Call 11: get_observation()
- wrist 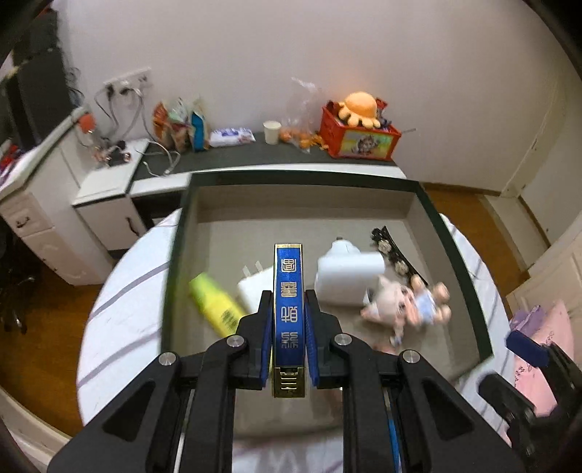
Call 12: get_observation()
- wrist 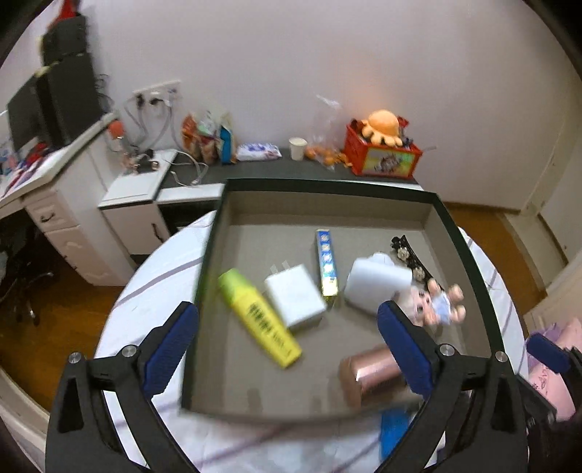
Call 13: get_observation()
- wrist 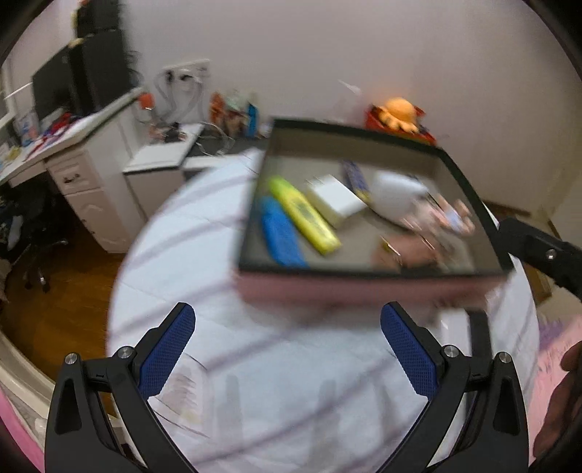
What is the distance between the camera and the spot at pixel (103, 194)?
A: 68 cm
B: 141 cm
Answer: A
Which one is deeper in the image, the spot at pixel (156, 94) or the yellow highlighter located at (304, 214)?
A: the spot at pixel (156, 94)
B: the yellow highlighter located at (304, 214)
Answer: A
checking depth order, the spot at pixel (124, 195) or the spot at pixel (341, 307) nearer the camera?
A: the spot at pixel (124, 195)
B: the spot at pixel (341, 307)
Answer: B
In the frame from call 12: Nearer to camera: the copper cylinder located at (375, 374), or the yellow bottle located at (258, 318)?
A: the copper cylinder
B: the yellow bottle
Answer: A
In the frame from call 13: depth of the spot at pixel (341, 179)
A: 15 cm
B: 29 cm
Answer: B
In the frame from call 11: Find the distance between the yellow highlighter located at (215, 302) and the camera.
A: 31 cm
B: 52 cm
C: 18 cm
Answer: C
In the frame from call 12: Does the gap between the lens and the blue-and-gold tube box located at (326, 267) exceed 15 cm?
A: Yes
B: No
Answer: A
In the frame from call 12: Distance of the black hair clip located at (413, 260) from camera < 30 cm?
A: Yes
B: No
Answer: A
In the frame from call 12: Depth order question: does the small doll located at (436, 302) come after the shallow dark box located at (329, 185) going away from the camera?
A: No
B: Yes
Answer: A
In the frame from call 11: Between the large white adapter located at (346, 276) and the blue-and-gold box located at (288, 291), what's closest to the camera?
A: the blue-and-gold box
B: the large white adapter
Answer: A
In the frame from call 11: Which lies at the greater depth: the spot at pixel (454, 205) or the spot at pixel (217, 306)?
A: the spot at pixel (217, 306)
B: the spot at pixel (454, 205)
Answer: B
